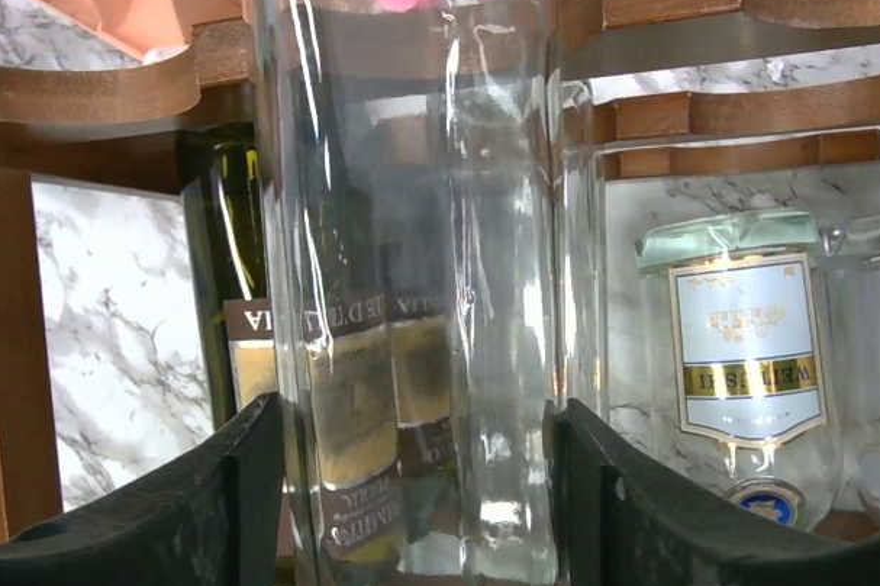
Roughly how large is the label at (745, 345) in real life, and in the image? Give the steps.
Real size ≈ 8.5 cm
Endpoints: (737, 260), (755, 446)
Apparent size = √((755 - 737)² + (446 - 260)²) = 187 px
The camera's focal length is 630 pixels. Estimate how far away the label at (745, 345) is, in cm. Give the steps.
Depth = focal length × real size / apparent size = 630 × 8.5 / 187 = 28.6 cm
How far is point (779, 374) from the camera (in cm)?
28.1
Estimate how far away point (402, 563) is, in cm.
11.7
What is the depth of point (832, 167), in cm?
34.1
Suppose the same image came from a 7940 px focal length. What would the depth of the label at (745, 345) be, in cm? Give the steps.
Depth = focal length × real size / apparent size = 7940 × 8.5 / 187 = 360.9 cm
